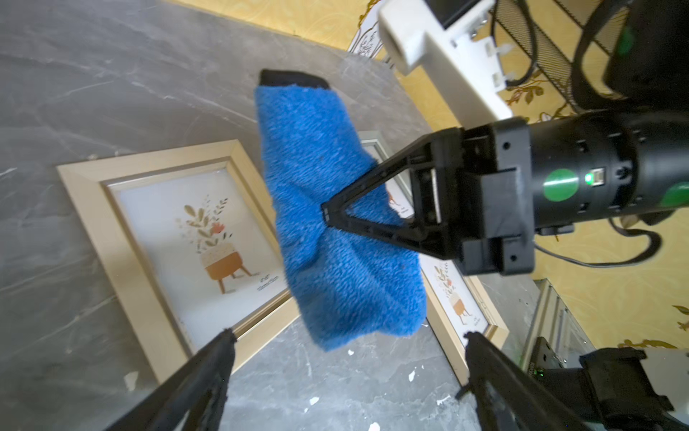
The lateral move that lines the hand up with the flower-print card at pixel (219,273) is 11.5 centimetres to the left.
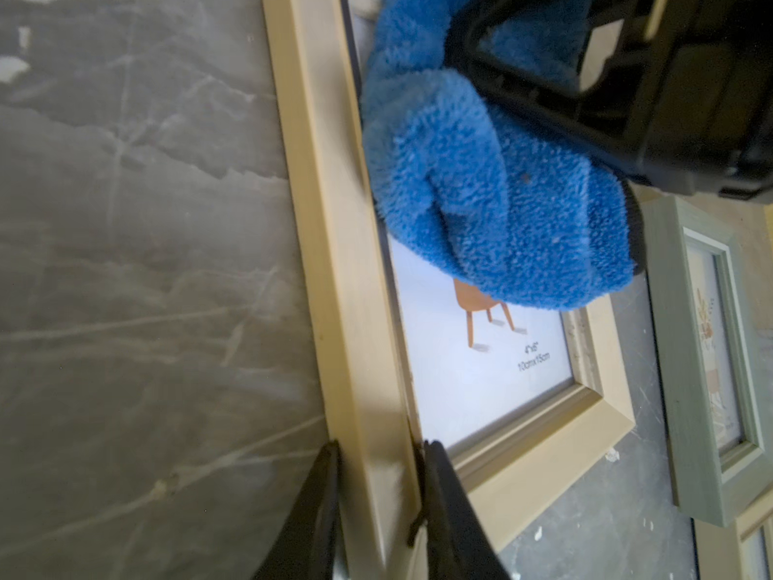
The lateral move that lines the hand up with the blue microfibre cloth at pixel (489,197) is 3.4 centimetres to the right.
